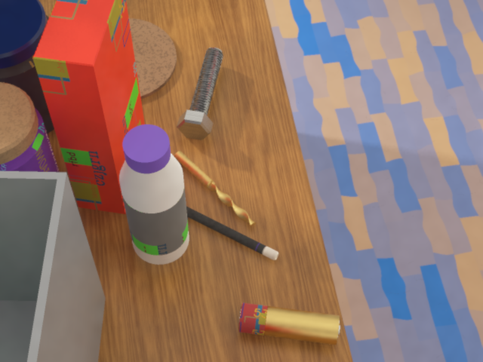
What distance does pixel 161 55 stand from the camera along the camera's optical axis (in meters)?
0.741

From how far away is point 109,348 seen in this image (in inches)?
23.53

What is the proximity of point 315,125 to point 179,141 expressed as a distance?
0.808 metres

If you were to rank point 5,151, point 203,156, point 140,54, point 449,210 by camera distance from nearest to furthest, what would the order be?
point 5,151, point 203,156, point 140,54, point 449,210

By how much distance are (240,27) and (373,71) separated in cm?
82.3

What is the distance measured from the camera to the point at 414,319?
4.207 feet

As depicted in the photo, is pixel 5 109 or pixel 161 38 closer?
pixel 5 109

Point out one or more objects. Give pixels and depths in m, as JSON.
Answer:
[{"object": "pen", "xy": [232, 234], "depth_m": 0.641}, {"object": "bolt", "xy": [202, 98], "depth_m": 0.695}]

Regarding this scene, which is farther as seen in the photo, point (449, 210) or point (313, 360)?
point (449, 210)

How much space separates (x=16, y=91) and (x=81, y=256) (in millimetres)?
123

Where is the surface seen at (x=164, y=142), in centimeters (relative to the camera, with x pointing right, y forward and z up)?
(-4.9, 53.8, 2.4)

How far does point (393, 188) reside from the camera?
4.628ft

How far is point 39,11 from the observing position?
0.629 metres

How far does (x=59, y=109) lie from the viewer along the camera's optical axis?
0.552 metres

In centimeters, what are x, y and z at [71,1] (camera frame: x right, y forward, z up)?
(-10.9, 53.5, 11.5)

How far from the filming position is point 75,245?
1.660 ft

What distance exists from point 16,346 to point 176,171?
6.84 inches

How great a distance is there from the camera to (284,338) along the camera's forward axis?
1.976 feet
